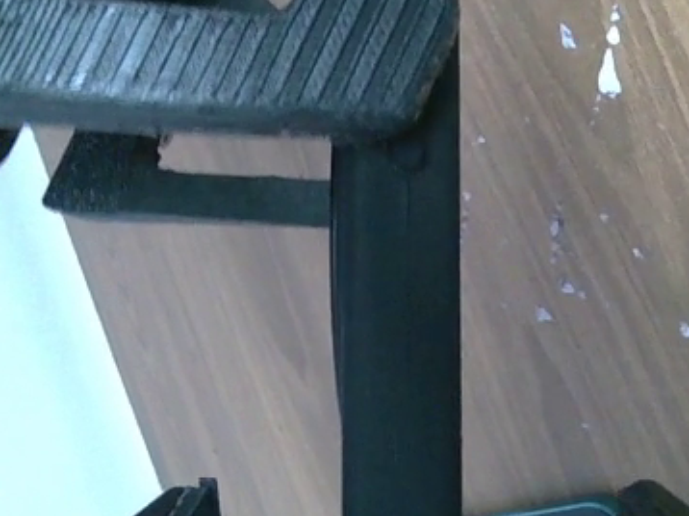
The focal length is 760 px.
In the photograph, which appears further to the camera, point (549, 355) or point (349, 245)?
point (549, 355)

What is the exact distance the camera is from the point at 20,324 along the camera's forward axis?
57.0 cm

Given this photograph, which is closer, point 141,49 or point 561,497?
point 141,49

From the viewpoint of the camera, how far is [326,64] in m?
0.07

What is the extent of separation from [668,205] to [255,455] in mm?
294

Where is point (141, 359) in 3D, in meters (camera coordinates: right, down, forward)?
(-0.137, 0.069, 0.527)

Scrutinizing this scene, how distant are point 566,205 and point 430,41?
0.18m

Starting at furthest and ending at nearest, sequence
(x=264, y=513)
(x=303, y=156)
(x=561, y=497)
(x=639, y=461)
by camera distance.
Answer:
(x=264, y=513), (x=303, y=156), (x=561, y=497), (x=639, y=461)

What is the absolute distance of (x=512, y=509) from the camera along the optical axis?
0.29 meters

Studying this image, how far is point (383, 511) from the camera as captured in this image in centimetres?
7.3

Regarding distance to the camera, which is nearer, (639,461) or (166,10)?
(166,10)

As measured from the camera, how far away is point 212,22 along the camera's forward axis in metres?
0.07

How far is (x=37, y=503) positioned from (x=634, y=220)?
18.42 inches

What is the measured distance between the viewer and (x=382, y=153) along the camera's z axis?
7.7 centimetres

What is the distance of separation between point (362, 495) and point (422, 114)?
3.9cm

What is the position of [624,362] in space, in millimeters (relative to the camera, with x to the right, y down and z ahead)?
(90, 34, 236)

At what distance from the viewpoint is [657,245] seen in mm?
219

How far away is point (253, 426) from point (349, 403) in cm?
36.8

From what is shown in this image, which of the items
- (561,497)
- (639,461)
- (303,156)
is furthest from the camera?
(303,156)

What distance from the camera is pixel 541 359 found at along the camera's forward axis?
0.859 ft

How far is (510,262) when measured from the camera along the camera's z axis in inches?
10.37

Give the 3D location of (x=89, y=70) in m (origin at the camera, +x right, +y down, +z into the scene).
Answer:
(-0.023, -0.017, 0.069)

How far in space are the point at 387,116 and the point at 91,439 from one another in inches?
21.66
